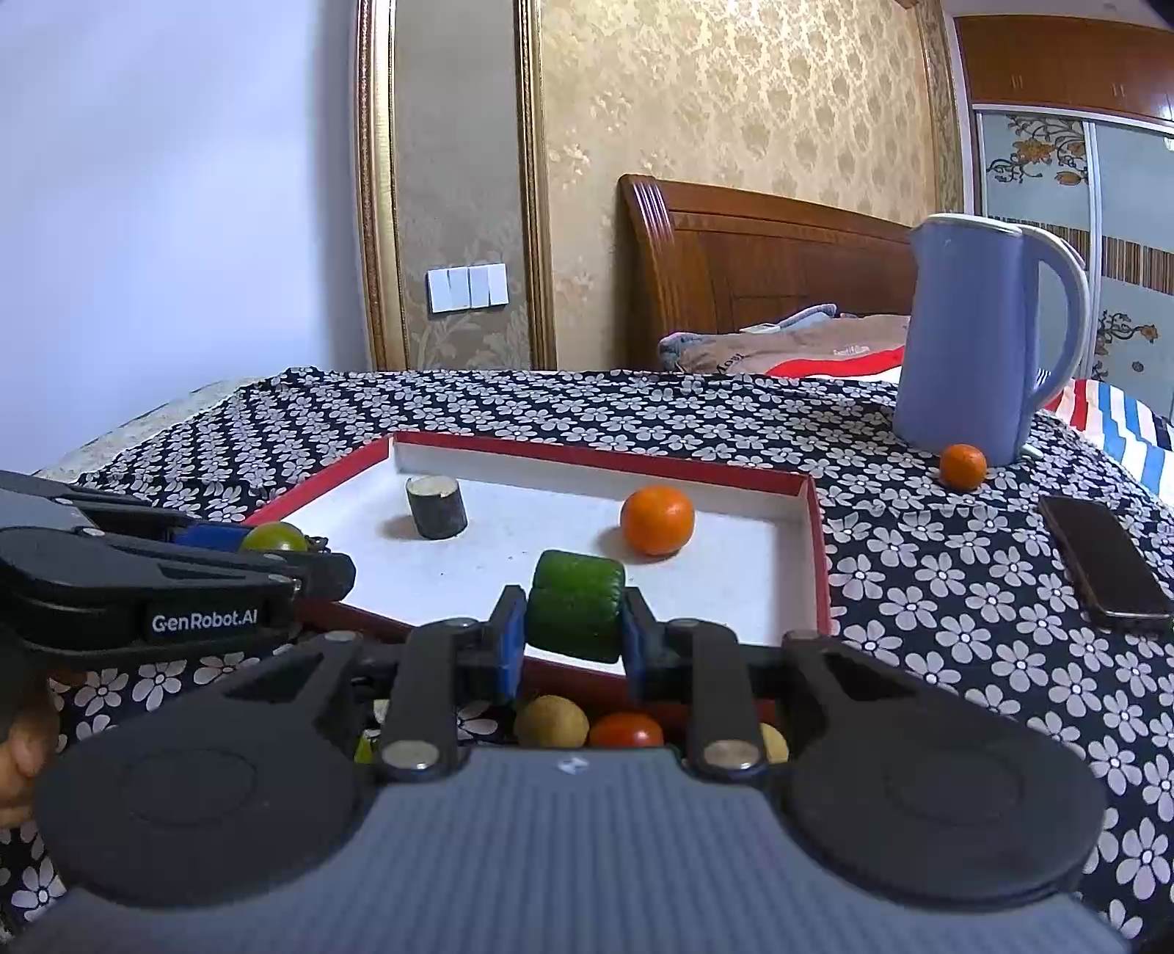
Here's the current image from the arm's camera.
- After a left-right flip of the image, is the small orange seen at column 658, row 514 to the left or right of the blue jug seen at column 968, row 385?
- Right.
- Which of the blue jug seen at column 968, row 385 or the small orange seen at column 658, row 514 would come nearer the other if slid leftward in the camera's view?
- The blue jug.
